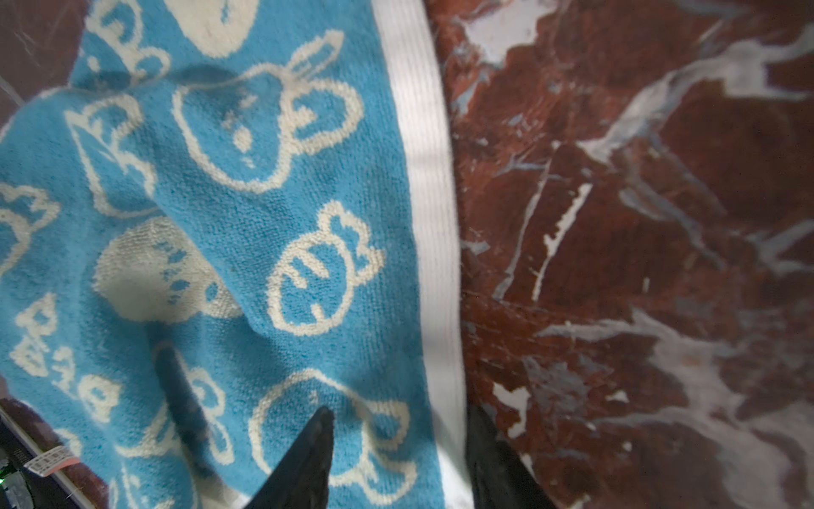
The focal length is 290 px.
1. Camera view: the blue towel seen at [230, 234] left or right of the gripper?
left
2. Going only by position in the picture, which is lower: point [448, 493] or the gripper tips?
point [448, 493]
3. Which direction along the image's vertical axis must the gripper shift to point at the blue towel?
up
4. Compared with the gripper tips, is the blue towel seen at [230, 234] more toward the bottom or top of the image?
top
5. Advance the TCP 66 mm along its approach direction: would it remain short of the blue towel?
no
